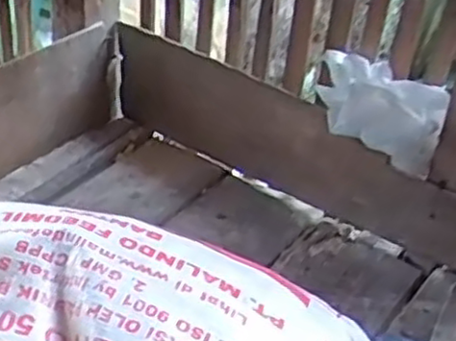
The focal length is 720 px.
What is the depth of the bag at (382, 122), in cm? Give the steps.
Edge pixels: (315, 87), (438, 141)
Actual size: about 17.4 cm
Size in pixels = sqrt((438 - 315)^2 + (141 - 87)^2) = 134 px
Depth = focal length * actual size / size in pixels = 720 * 17.4 / 134 = 93.5 cm
